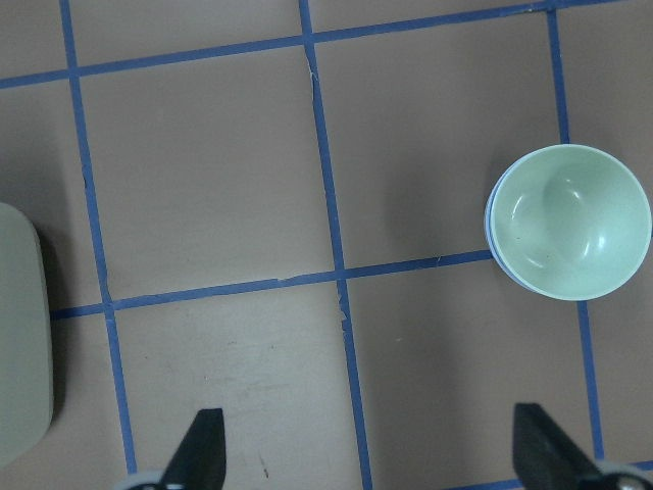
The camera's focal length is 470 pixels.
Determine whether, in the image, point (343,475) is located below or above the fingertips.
Below.
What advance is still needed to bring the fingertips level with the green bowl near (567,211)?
314 mm.
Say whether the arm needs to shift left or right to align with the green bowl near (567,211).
Right.
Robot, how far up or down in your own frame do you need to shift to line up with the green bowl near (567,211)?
Up: 57 mm.
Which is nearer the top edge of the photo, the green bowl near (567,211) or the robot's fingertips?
The green bowl near (567,211).
